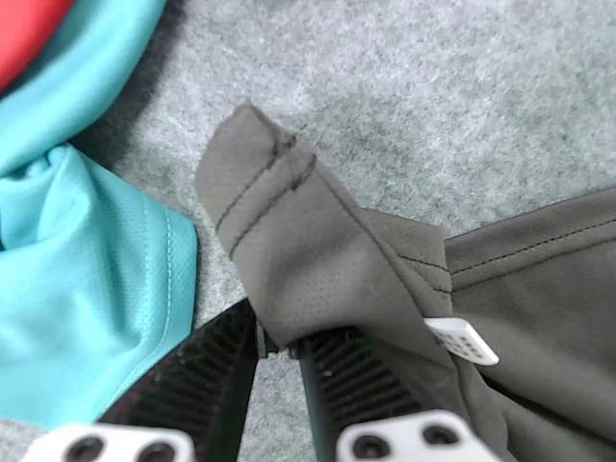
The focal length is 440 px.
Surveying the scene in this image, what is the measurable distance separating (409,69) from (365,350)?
9.0 cm

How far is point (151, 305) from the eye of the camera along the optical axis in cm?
13.3

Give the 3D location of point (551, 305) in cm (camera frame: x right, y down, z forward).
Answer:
(8.4, 2.6, 14.5)

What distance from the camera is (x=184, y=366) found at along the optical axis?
0.306ft

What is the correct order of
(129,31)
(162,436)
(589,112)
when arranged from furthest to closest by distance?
(589,112)
(129,31)
(162,436)

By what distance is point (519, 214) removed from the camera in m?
0.148

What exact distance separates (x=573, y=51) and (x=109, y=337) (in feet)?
0.553

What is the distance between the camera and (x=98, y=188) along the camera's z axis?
0.414 ft

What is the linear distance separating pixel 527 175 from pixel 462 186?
0.022 metres

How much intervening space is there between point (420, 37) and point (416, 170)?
4.2 cm

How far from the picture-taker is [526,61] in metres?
0.140

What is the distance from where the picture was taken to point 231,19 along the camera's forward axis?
13.6cm

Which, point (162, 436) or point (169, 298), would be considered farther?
point (169, 298)

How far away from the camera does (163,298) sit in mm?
135

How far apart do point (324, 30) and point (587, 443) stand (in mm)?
163

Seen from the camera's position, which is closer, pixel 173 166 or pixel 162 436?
pixel 162 436

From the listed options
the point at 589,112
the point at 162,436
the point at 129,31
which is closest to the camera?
the point at 162,436

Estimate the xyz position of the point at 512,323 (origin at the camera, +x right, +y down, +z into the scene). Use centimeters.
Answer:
(7.1, 3.2, 14.5)

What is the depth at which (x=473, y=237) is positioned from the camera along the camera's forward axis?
0.144 meters

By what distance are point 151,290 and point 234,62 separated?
7.5cm

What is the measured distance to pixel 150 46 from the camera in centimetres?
13.7

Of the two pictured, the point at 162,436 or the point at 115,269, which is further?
the point at 115,269

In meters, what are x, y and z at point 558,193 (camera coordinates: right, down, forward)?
(0.087, -0.011, 0.148)
